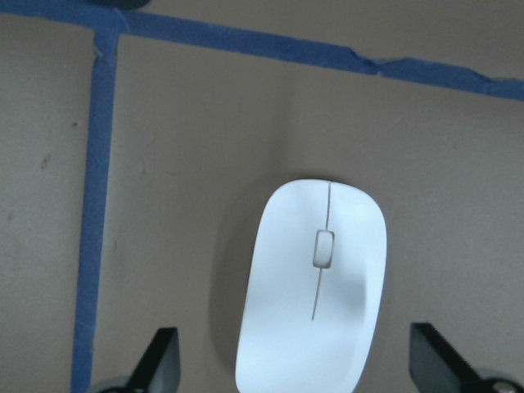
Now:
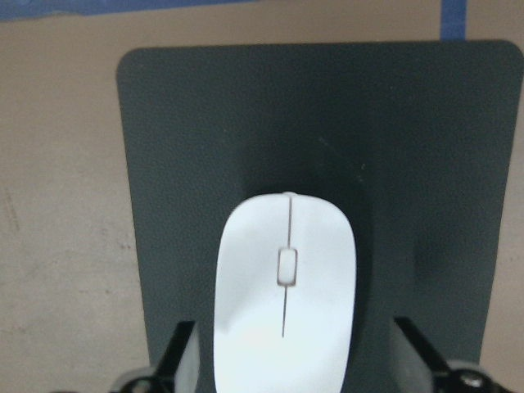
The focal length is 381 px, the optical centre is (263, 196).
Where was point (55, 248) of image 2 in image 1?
out of view
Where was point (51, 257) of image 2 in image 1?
out of view
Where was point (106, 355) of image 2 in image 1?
out of view
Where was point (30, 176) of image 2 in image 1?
out of view
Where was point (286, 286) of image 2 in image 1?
moved
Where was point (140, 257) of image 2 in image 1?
out of view
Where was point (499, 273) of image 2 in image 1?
out of view
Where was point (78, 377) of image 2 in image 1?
out of view
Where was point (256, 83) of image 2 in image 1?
out of view
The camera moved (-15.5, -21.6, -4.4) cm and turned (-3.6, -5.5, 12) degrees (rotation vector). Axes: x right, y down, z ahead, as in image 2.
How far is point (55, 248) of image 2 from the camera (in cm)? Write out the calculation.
Same point in image 1: out of view, so can't triangulate
Depth by eye ≈ 17.6 cm
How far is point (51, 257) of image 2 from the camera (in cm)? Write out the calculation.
Same point in image 1: out of view, so can't triangulate
Depth by eye ≈ 17.7 cm
